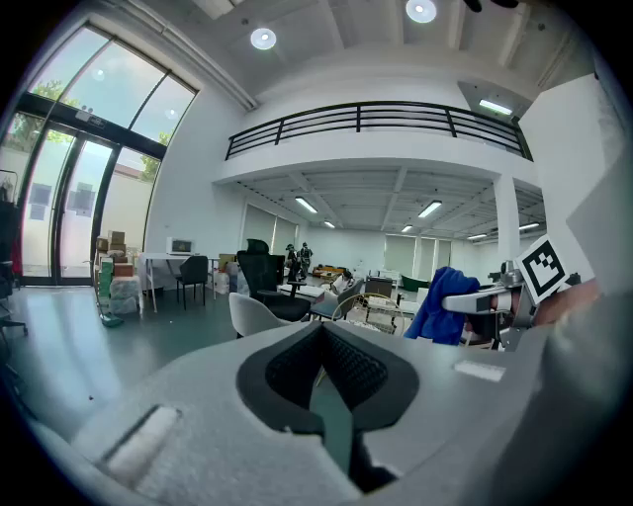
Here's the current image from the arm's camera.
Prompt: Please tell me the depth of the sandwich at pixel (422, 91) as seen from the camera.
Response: not in view

Prompt: From this vantage point, how far off is the grey shell chair at pixel (259, 315)?
Response: roughly 0.67 m

